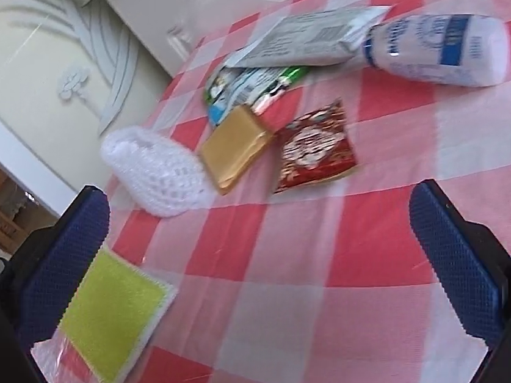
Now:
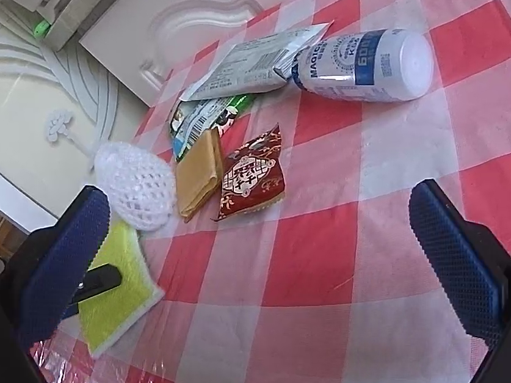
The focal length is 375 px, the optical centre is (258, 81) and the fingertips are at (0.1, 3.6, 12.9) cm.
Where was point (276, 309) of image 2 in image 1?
[343, 289]
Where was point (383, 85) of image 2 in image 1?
[469, 66]
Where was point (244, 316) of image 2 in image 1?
[303, 296]
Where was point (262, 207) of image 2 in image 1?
[328, 181]
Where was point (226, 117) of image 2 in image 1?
[277, 88]
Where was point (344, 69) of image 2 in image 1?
[429, 47]
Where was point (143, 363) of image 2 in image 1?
[173, 345]
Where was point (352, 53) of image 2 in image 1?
[439, 32]
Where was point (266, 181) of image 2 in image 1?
[335, 154]
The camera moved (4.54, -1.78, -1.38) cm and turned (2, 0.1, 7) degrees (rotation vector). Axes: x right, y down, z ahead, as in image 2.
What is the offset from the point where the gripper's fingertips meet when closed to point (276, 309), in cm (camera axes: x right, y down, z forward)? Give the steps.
Same point in image 1: (343, 289)
Lens distortion: too large to triangulate
Depth ≈ 17.1 cm
Right of the camera ≈ 0.9 cm
Down from the camera ≈ 12.0 cm
Offset = (right, down, depth) - fingertips = (0.9, 12.0, 17.1) - (0.1, 3.6, 12.9) = (0.8, 8.4, 4.2) cm
If I closed now, would that point be between the fingertips? no
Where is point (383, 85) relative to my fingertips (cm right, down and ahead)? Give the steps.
Same point in image 1: (469, 66)
Lens distortion: too large to triangulate
Depth ≈ 19.5 cm
Right of the camera ≈ 6.8 cm
Down from the camera ≈ 0.2 cm
Offset = (right, down, depth) - fingertips = (6.8, 0.2, 19.5) - (0.1, 3.6, 12.9) = (6.7, -3.4, 6.6) cm
If I closed now, would that point be between the fingertips? no
